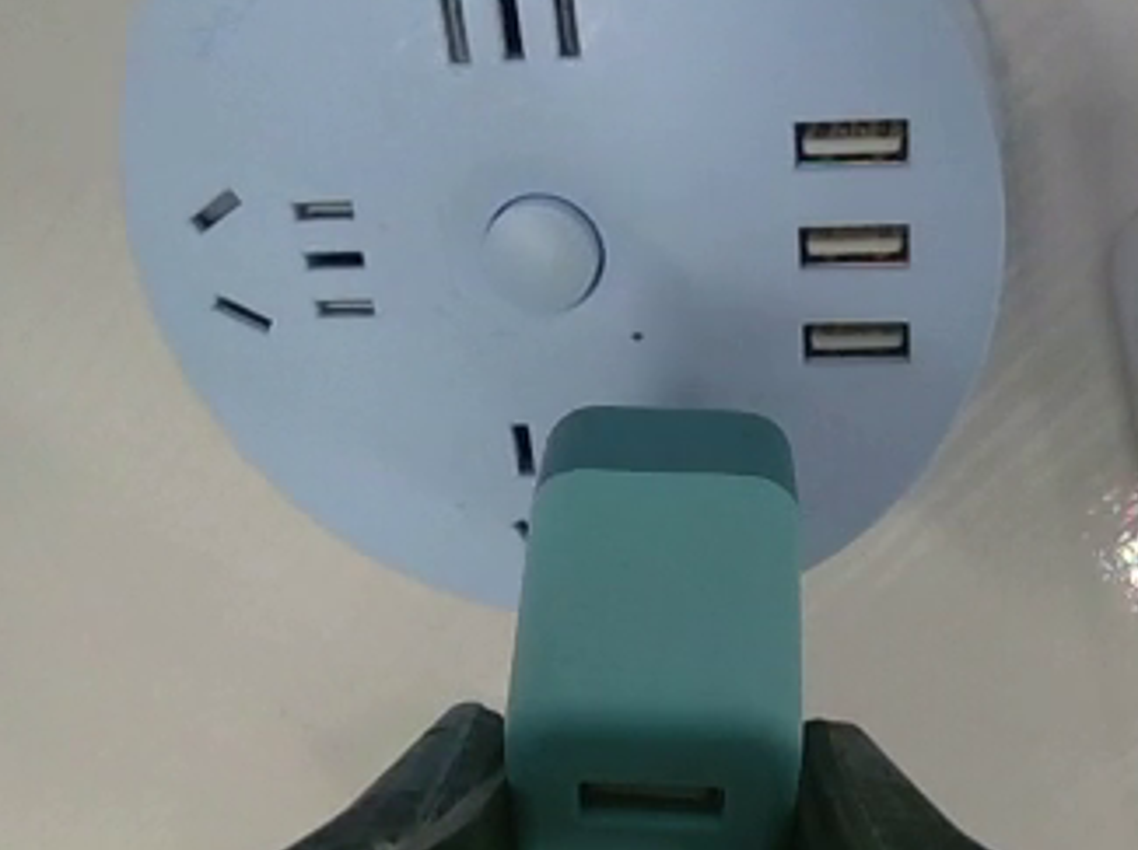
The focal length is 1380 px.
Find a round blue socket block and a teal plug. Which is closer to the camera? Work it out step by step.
Round blue socket block: pixel (558, 68), depth: about 15.0 cm
Teal plug: pixel (660, 627), depth: about 12.2 cm
Compare the depths: 12.2 < 15.0
Closer to the camera: teal plug
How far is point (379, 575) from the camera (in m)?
0.231
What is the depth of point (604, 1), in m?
0.145
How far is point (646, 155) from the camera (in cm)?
15.4
